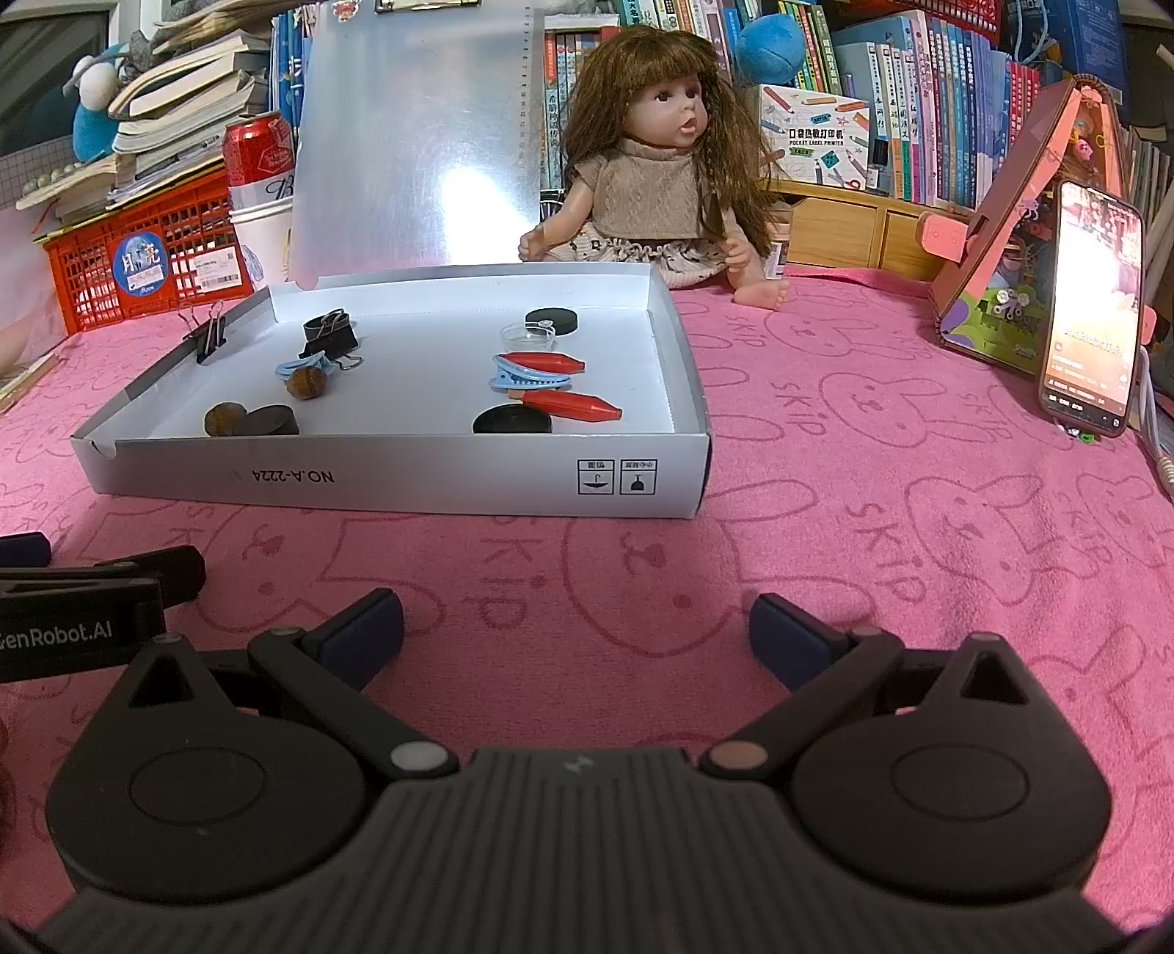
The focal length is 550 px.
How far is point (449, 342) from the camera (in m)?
0.32
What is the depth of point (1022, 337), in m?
0.30
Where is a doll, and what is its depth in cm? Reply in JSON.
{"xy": [666, 153], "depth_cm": 37.3}
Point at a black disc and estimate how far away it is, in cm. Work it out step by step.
Position in the image: (507, 419)
Opposite edges: (475, 419), (550, 417)
Size in pixels = √((550 − 475)² + (419 − 417)²) = 75 px
Real size ≈ 3.3 cm
Distance from the camera = focal length × real size / size in pixels = 550 × 3.3 / 75 = 24.2 cm
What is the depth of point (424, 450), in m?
0.18
